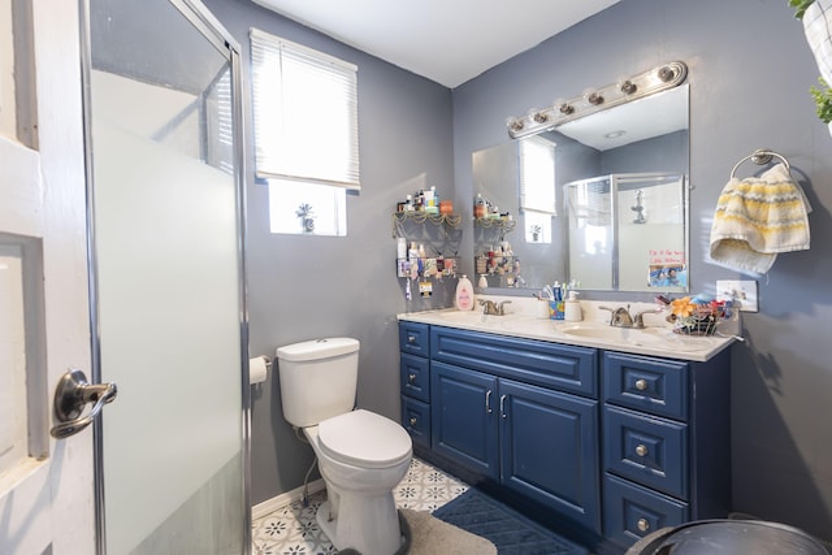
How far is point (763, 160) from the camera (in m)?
1.420
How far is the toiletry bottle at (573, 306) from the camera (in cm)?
194.7
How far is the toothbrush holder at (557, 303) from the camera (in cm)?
200.8
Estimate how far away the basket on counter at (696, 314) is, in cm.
147.8
